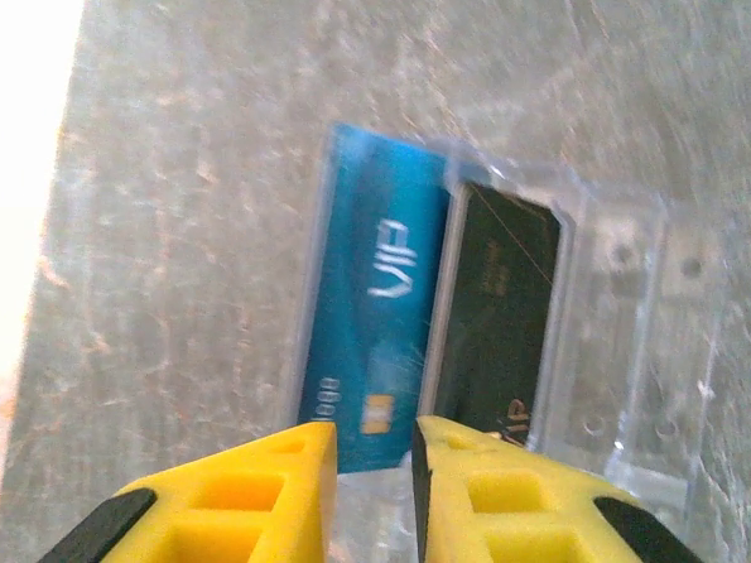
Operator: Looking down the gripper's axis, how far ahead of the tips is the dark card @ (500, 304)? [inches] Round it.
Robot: About 2 in along the axis.
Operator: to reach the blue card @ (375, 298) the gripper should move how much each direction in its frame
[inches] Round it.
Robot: The move is 0 in to the right, 0 in up and 2 in forward.
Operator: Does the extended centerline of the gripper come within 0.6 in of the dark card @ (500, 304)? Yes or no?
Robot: No.
